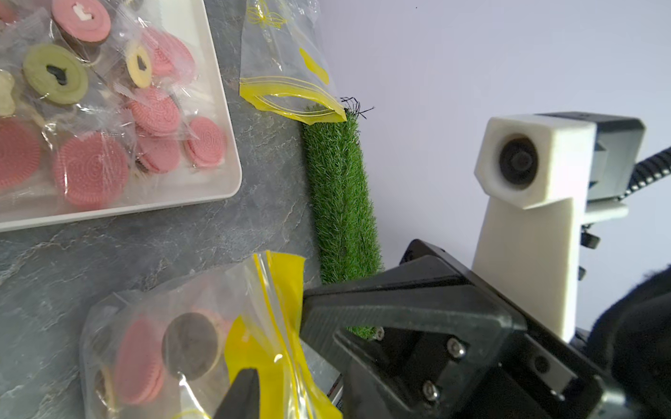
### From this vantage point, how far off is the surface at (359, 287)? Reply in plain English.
130 mm or so.

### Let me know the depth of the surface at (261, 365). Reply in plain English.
Roughly 111 mm.

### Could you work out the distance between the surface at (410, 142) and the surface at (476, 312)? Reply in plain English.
Straight line: 578 mm.

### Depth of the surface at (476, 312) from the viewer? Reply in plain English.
Roughly 127 mm.

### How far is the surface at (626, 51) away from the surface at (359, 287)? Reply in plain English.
approx 648 mm

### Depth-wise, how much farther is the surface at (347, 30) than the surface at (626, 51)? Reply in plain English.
The surface at (347, 30) sits 139 mm further back.

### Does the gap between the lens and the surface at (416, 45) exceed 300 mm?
yes

